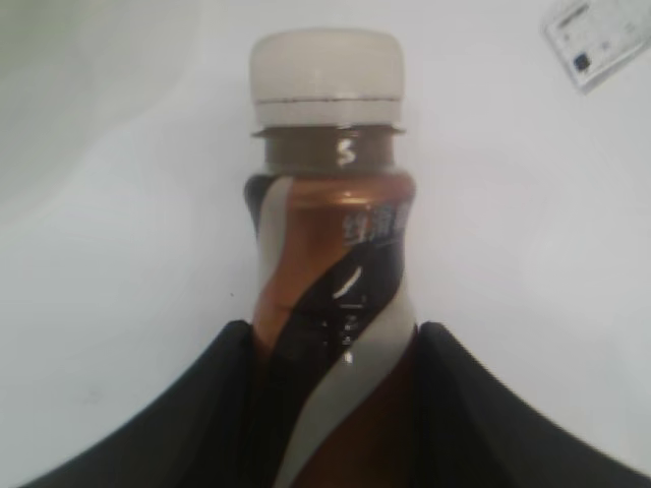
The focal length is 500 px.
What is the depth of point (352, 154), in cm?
9.1
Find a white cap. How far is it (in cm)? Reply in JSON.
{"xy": [315, 76], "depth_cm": 8.7}
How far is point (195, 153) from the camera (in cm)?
17.5
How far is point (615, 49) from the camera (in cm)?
17.9
